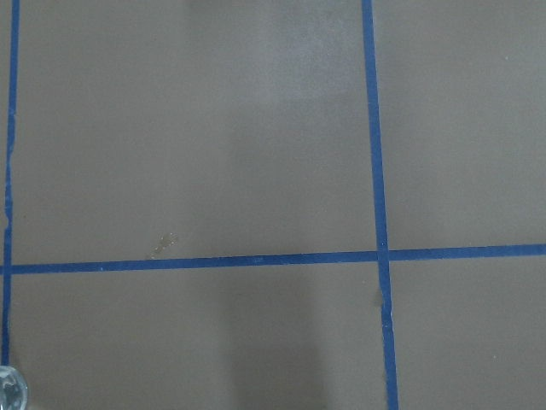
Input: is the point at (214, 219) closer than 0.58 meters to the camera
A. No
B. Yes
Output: B
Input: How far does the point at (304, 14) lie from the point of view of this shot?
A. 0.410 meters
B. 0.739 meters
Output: A
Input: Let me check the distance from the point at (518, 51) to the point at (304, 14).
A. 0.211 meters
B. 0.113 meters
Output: A
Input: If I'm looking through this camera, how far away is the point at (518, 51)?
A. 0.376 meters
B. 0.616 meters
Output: A
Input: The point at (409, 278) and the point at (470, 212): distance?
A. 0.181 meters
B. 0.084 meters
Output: B
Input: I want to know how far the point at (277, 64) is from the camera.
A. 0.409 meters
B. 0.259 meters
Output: A
